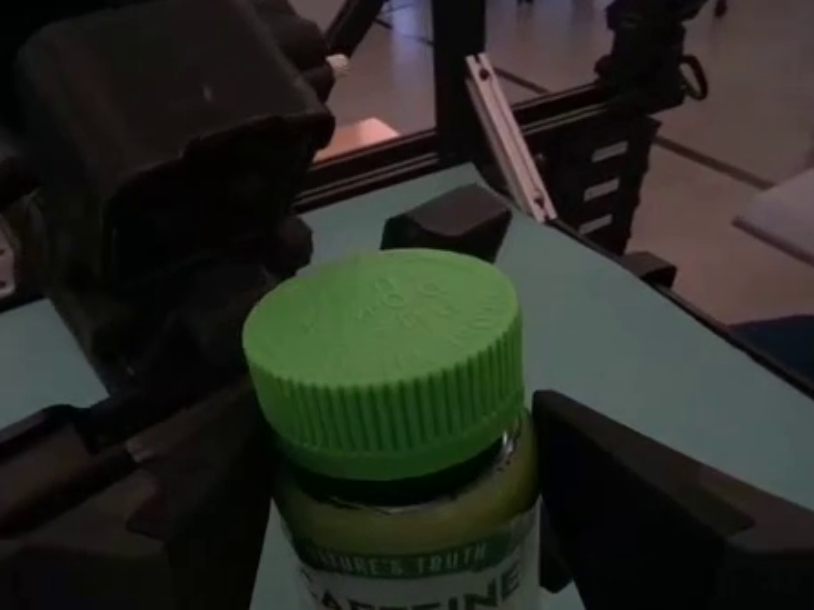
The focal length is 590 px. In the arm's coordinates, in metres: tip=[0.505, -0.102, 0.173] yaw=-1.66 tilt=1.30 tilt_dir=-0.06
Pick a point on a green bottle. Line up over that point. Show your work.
Green bottle: pixel (385, 348)
Going straight down, the gripper lands at: (405, 421)
Error right in the picture ≈ -0.001 m
Error up in the picture ≈ -0.017 m (as if seen from straight overhead; perspective puts the point's pixel above the landing spot)
Picture right, in the arm's axes = (cos(yaw), sin(yaw)) = (cos(-1.66), sin(-1.66)) = (-0.089, -0.996)
Picture up, in the arm's axes = (-sin(yaw), cos(yaw)) = (0.996, -0.089)
Move = error right · picture right + error up · picture up = -0.001 · (-0.089, -0.996) + (-0.017) · (0.996, -0.089) = (-0.017, 0.003) m
Target = tip + move = (0.505, -0.102) + (-0.017, 0.003) = (0.488, -0.099) m
Distance to move = √((-0.017)² + 0.003²) = 0.017 m
Lined up before moving (within 0.02 m)? 0.017 < 0.02, so yes
